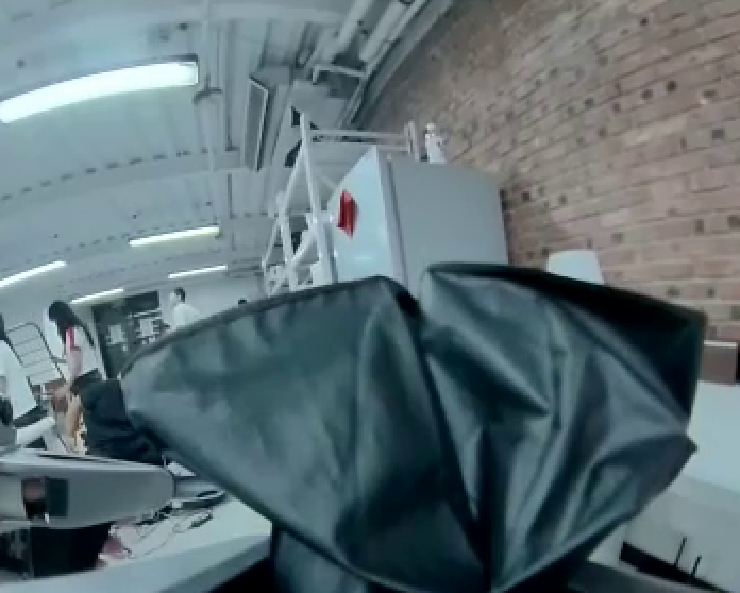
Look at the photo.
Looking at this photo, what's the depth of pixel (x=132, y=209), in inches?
151

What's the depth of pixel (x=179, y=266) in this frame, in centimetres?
469

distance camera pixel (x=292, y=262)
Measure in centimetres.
232

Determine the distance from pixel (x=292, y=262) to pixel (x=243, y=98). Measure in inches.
62

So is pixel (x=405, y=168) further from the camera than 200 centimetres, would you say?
no

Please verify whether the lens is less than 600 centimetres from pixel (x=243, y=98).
yes

